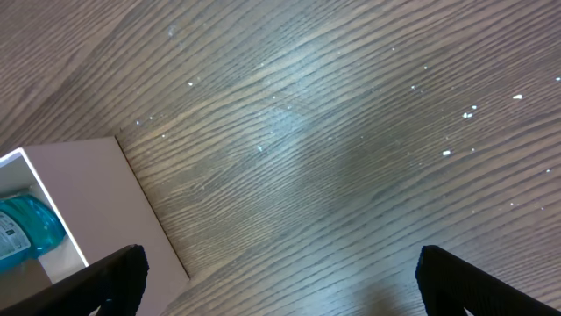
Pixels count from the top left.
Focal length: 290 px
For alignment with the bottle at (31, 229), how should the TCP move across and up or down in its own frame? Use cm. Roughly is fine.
Left by 28 cm and down by 13 cm.
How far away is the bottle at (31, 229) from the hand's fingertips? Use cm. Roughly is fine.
36 cm.
